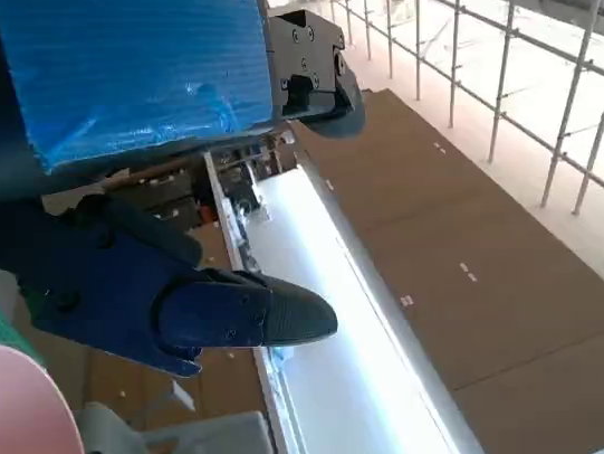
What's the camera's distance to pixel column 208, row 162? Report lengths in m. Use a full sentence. Seen from the camera, pixel column 208, row 162 lies at a depth of 3.28 m.
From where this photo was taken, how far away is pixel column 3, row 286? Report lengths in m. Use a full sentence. The range from the camera to pixel column 3, row 286 is 1.63 m.
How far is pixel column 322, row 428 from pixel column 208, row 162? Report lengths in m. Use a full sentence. The actual distance between pixel column 322, row 428 and pixel column 208, row 162 is close to 2.06 m.
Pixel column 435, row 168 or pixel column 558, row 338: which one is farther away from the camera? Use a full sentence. Of pixel column 435, row 168 and pixel column 558, row 338, the one with the larger depth is pixel column 435, row 168.
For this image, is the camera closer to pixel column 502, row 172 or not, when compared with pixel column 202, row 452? No.
